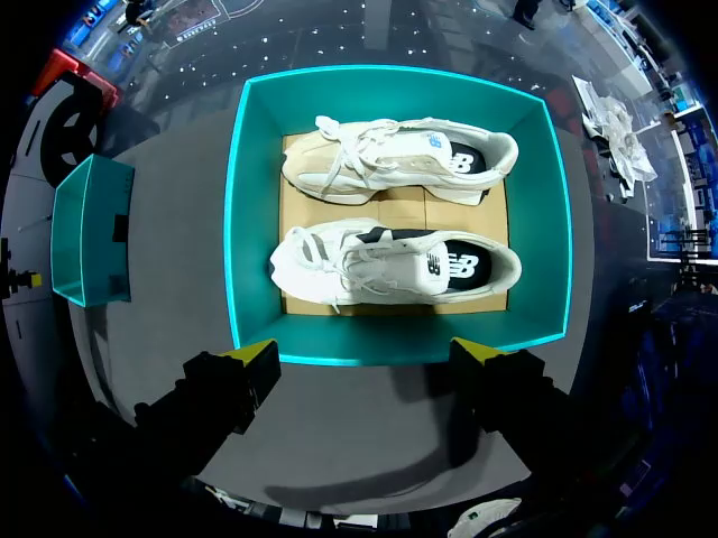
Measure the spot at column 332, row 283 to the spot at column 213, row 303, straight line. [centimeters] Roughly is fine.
Somewhere around 23 centimeters.
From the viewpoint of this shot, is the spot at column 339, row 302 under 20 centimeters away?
No.
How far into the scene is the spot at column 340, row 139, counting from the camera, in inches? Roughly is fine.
Depth: 9 inches.
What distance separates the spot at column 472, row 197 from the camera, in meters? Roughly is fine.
Around 0.31 meters.
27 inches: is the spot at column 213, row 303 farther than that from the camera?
No.
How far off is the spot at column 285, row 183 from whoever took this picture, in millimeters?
323 millimeters.
